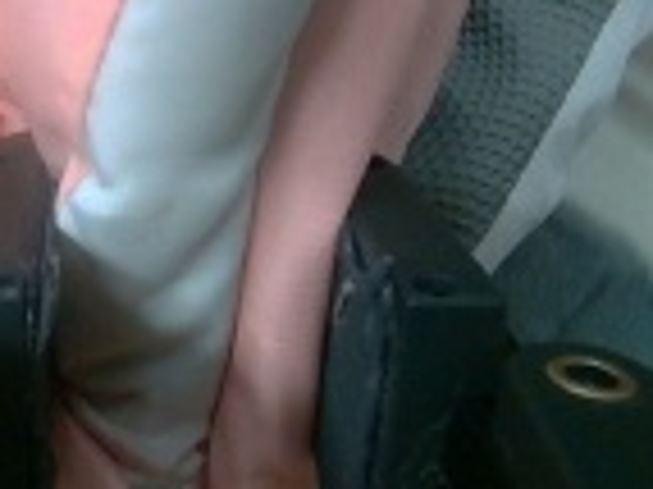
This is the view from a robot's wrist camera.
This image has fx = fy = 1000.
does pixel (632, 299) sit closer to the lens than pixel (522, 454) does No.
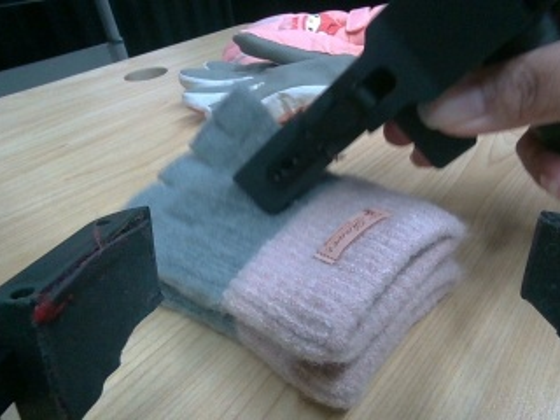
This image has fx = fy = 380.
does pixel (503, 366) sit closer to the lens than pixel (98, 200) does Yes.
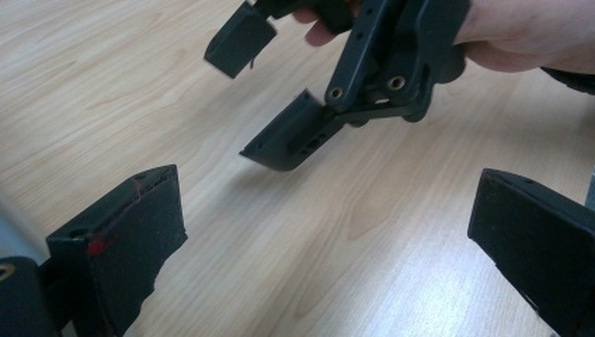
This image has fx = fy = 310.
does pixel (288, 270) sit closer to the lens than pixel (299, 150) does No.
